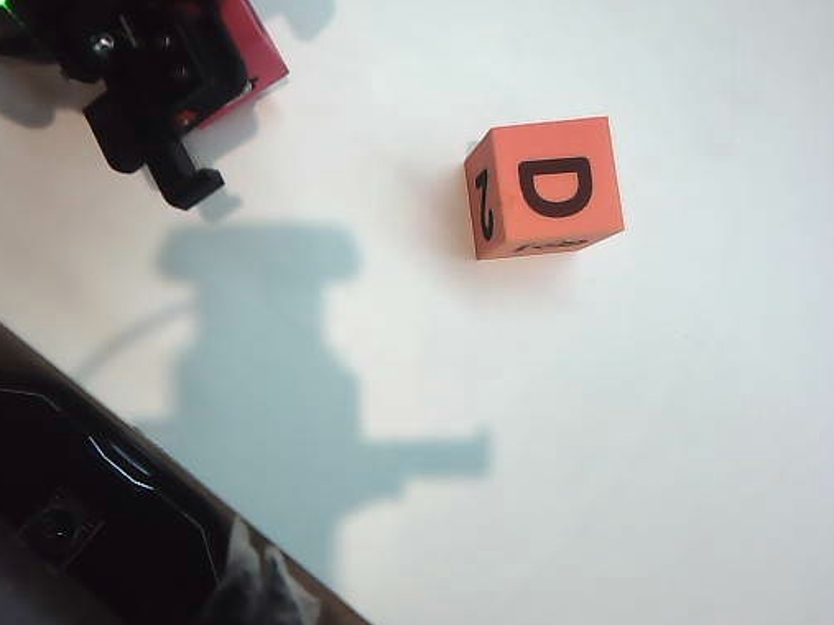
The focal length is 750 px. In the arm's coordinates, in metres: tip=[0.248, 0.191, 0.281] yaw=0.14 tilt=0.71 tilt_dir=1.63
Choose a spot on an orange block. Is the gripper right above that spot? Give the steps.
Orange block: pixel (543, 188)
Where the gripper would land: (278, 451)
Offset right in the picture: about 0.109 m
Offset up in the picture: about 0.115 m
Picture right, in the arm's axes = (cos(yaw), sin(yaw)) = (cos(0.14), sin(0.14)) = (0.990, 0.140)
Picture up, in the arm's axes = (-sin(yaw), cos(yaw)) = (-0.140, 0.990)
Move = offset right * picture right + offset up * picture up = 0.109 * (0.990, 0.140) + 0.115 * (-0.140, 0.990) = (0.092, 0.129) m
Goal = tip + move = (0.248, 0.191) + (0.092, 0.129) = (0.340, 0.320) m
Distance to move = sqrt(0.092^2 + 0.129^2) = 0.158 m
Lined up (within 0.02 m)? 0.158 >= 0.02, so no
